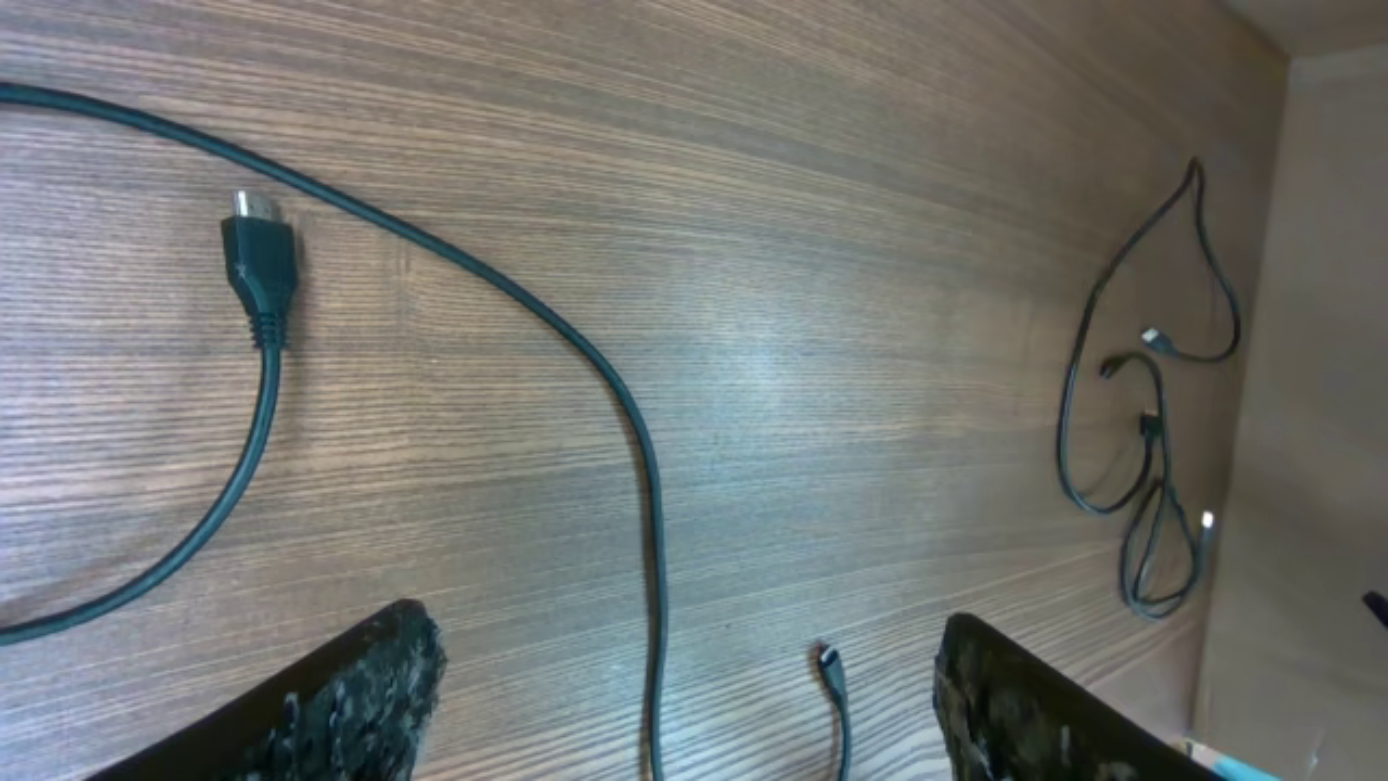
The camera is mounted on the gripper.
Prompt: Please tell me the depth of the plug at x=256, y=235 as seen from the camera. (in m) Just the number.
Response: 0.224

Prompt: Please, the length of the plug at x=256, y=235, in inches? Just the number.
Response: 2.1

